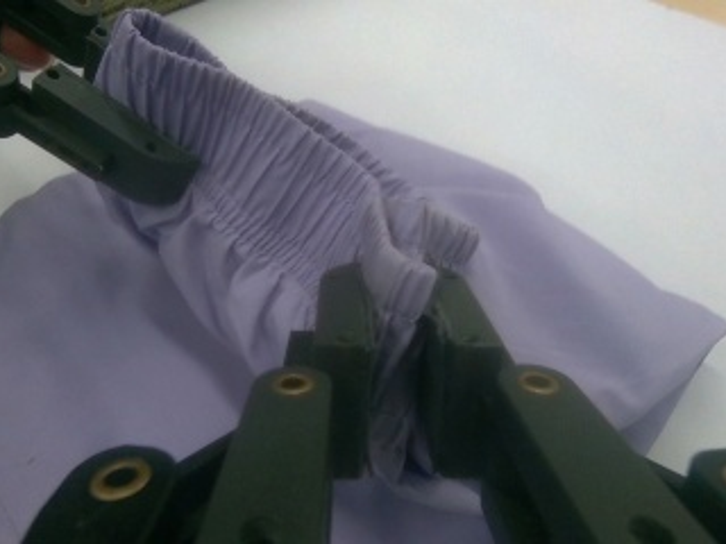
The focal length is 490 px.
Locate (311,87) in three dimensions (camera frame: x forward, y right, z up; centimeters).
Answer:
(27.5, -2.9, 10.4)

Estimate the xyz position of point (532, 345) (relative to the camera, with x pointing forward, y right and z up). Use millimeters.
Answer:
(169, 57, -25)

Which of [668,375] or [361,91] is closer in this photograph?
[668,375]

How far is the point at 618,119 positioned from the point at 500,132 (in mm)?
62

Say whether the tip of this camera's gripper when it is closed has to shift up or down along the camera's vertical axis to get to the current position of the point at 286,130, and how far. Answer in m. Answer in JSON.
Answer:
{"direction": "up", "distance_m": 0.040}

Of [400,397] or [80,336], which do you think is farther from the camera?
[80,336]

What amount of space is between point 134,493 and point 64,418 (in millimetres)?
134

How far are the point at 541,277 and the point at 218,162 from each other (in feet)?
0.395

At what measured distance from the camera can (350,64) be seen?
0.947 ft

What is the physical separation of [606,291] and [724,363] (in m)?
0.045

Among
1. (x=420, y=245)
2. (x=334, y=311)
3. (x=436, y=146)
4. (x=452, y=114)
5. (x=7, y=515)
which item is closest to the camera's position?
(x=334, y=311)

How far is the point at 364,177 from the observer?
12.1 centimetres

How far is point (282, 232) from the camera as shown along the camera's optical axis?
12.8 centimetres

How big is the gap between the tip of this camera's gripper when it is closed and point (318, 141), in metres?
0.042

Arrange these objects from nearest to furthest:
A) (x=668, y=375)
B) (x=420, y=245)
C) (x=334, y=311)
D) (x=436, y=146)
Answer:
1. (x=334, y=311)
2. (x=420, y=245)
3. (x=668, y=375)
4. (x=436, y=146)

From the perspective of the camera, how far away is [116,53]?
113 mm

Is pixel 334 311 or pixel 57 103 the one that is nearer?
pixel 334 311

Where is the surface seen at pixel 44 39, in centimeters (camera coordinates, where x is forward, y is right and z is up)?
(13.6, -9.1, 6.6)

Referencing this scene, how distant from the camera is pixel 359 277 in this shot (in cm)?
9.9

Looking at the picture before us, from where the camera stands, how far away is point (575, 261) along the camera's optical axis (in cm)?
18.2

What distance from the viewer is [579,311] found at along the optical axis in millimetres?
174

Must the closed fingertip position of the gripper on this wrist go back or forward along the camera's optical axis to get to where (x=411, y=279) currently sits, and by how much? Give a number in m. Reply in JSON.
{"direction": "back", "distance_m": 0.021}

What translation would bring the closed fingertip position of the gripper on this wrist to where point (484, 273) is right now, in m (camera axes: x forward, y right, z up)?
(0.070, 0.040, 0.006)

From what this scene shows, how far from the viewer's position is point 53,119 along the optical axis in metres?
0.120

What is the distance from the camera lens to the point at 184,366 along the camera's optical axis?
6.75 inches

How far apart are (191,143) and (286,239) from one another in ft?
0.108

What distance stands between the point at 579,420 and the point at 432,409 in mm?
26
